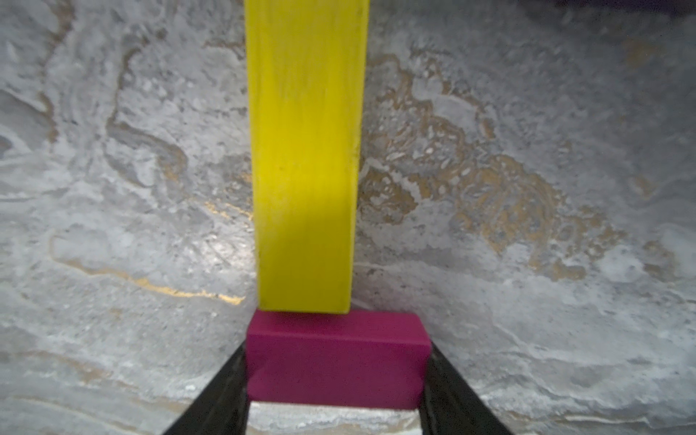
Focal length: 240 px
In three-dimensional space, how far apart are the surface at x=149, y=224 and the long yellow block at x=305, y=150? 6.3 centimeters
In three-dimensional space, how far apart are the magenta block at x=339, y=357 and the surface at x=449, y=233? 5.4 centimeters
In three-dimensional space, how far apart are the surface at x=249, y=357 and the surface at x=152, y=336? 4.6 centimeters
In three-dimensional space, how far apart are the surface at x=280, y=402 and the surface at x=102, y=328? 7.5 centimeters
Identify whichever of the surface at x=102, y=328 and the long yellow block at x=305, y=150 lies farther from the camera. the surface at x=102, y=328
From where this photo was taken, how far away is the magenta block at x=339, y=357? 8.0 centimeters
